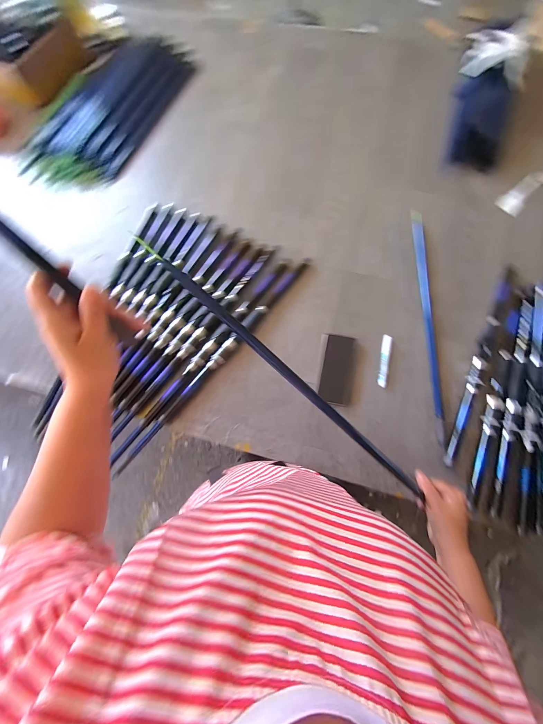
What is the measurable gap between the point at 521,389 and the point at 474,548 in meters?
1.125

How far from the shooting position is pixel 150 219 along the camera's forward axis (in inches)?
29.42

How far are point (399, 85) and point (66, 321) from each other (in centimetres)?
127.5

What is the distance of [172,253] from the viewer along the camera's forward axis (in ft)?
2.333

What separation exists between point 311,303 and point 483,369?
1.306 feet

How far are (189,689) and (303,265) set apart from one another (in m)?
0.702

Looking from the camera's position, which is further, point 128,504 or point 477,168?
point 128,504

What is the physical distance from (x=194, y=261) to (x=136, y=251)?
16.2 centimetres

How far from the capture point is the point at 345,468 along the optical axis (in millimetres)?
551

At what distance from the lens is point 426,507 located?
1.429 feet

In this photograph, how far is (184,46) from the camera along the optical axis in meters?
0.980

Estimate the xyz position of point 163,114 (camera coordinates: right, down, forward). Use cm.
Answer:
(-35.6, -81.7, 90.8)

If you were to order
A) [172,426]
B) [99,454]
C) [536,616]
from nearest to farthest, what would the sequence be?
[99,454] < [172,426] < [536,616]

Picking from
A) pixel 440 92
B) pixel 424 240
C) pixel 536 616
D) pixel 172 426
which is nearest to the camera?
pixel 172 426

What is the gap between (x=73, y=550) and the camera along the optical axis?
26.2 cm

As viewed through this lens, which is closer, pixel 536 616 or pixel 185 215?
pixel 185 215

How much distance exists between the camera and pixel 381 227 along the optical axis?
2.367ft

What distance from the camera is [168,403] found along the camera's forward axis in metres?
0.600

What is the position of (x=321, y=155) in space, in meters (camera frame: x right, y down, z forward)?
(0.143, -0.588, 0.780)

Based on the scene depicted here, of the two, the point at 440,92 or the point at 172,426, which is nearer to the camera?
the point at 172,426

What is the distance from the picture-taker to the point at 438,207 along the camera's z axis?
717mm

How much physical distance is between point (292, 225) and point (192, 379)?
0.479 m

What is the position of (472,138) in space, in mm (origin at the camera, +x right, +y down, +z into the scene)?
(541, -600, 738)
